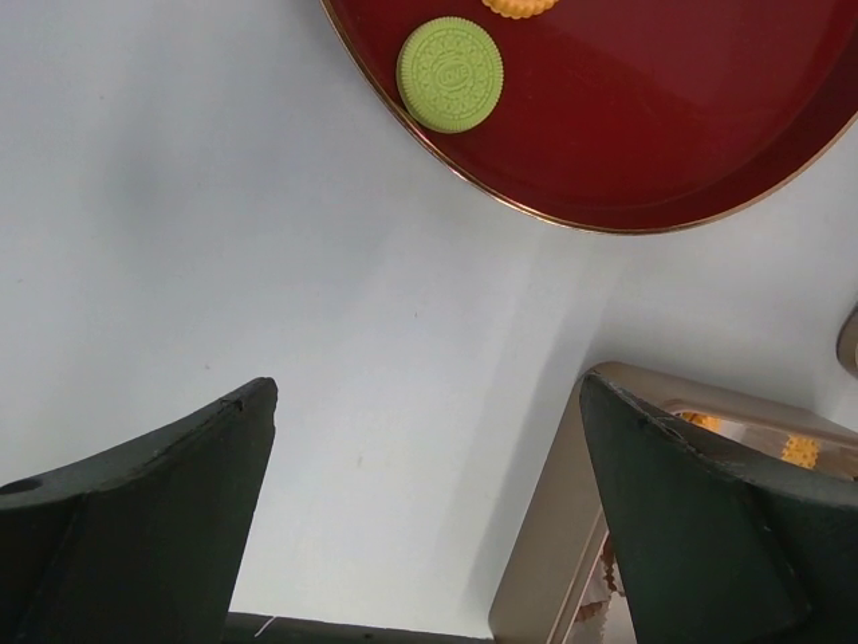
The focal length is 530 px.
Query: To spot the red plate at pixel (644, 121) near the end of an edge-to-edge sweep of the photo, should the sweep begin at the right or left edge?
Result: left
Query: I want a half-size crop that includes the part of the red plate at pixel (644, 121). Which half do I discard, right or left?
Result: left
